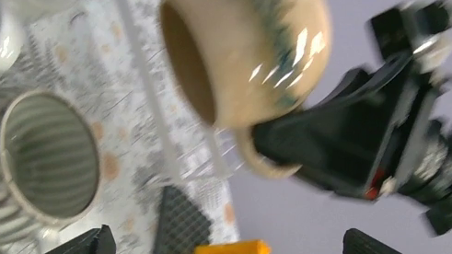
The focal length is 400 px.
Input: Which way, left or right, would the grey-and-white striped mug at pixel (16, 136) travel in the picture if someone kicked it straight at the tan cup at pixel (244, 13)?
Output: right
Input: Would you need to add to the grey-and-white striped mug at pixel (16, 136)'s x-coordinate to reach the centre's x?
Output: yes
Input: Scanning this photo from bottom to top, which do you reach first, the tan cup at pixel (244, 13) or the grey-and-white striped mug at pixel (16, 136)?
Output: the grey-and-white striped mug
